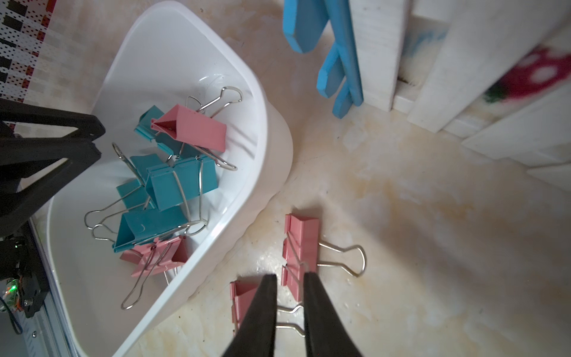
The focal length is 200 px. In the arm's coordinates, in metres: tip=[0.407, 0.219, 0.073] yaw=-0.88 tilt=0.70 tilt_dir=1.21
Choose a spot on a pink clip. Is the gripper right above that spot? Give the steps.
Pink clip: pixel (301, 244)
Spot straight below the gripper: (315, 262)
Error right in the image ~ -0.007 m
Error up in the image ~ 0.014 m
Image right, in the arm's axes = (cos(yaw), sin(yaw)) = (cos(-0.88), sin(-0.88)) = (0.637, -0.771)
Image up, in the arm's axes = (-sin(yaw), cos(yaw)) = (0.771, 0.637)
Move = error right * image right + error up * image up = -0.007 * (0.637, -0.771) + 0.014 * (0.771, 0.637) = (0.006, 0.014) m
Goal = tip + move = (0.407, 0.219) + (0.006, 0.014) = (0.413, 0.233) m
Length of the move = sqrt(0.006**2 + 0.014**2) = 0.015 m
Lined up (within 0.02 m)? 0.015 < 0.02, so yes
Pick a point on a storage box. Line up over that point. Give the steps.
Storage box: pixel (263, 129)
Spot straight below the gripper: (315, 262)
Error right in the image ~ -0.011 m
Error up in the image ~ 0.074 m
Image right, in the arm's axes = (cos(yaw), sin(yaw)) = (cos(-0.88), sin(-0.88)) = (0.637, -0.771)
Image up, in the arm's axes = (-sin(yaw), cos(yaw)) = (0.771, 0.637)
Move = error right * image right + error up * image up = -0.011 * (0.637, -0.771) + 0.074 * (0.771, 0.637) = (0.050, 0.056) m
Goal = tip + move = (0.407, 0.219) + (0.050, 0.056) = (0.457, 0.275) m
Length of the move = sqrt(0.050**2 + 0.056**2) = 0.075 m
Lined up to begin with (within 0.02 m)? 0.075 >= 0.02, so no
